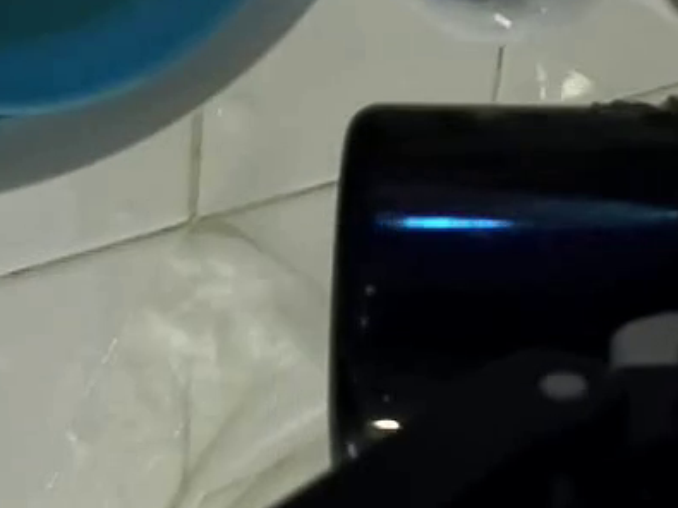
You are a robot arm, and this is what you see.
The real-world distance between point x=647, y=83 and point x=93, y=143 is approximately 25.0 centimeters.
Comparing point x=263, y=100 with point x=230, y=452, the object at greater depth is point x=230, y=452.
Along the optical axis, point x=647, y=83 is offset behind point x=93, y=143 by 17.4 centimeters.
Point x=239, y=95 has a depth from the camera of 36.1 centimeters.
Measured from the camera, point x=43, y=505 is 40.2 centimeters away.
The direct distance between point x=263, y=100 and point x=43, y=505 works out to 13.9 centimeters.
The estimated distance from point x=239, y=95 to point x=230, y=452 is 13.4 centimeters.
